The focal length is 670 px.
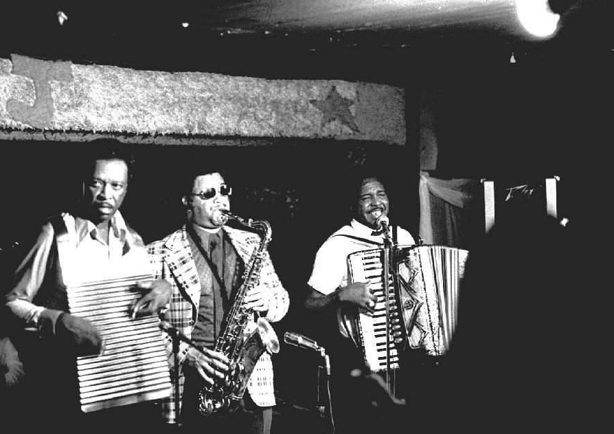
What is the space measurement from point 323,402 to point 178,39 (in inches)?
93.4

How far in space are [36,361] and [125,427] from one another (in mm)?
587

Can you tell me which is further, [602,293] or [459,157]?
[459,157]

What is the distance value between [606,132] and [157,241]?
3169mm

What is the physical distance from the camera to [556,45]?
444 cm

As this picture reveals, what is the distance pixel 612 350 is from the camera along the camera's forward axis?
403 centimetres

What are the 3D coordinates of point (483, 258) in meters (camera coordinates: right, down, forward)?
(1.16, 0.27, 4.41)

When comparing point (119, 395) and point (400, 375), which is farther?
point (400, 375)

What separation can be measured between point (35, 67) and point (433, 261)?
2.64 metres

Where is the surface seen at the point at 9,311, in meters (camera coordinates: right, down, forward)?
(-1.52, 0.48, 3.46)

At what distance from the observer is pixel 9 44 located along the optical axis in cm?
378

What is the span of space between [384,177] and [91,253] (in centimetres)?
221

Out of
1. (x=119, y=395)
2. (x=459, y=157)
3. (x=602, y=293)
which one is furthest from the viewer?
(x=459, y=157)

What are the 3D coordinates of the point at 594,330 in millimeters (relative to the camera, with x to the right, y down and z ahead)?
(1747, 689, 4080)

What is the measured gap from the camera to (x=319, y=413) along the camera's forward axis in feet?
13.7

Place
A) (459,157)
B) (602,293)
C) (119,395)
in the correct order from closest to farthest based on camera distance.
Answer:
(119,395) → (602,293) → (459,157)

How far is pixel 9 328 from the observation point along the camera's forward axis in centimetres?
365

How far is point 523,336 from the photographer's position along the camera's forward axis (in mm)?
3674

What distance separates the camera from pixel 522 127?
5.09 meters

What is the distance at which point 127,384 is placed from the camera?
350cm

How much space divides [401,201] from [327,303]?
4.03 feet

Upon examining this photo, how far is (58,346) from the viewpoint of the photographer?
3.48 m
